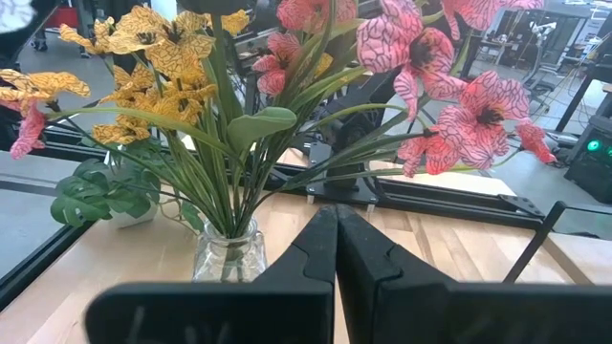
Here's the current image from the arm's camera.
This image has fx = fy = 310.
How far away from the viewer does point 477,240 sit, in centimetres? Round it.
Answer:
Approximately 51 centimetres.
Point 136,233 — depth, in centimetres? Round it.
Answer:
I'd estimate 42 centimetres.
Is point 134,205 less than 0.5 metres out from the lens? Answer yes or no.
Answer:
Yes.
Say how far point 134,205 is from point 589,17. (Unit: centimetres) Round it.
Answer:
That's roughly 467 centimetres.
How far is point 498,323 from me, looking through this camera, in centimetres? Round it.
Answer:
It's about 3 centimetres away.
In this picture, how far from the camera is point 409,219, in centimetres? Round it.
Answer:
53 centimetres, roughly.
